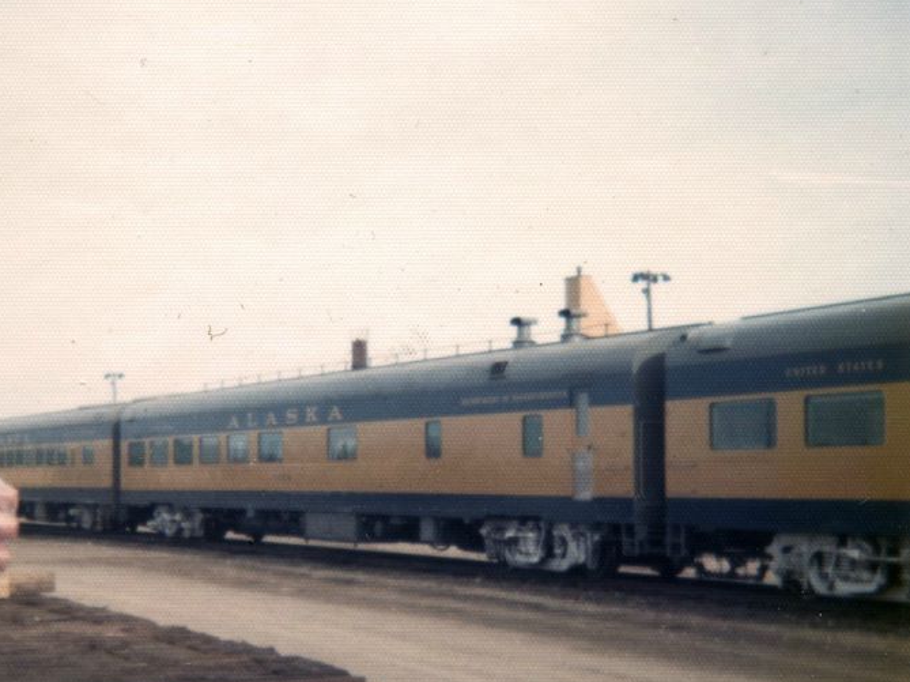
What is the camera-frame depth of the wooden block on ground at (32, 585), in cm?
596.5
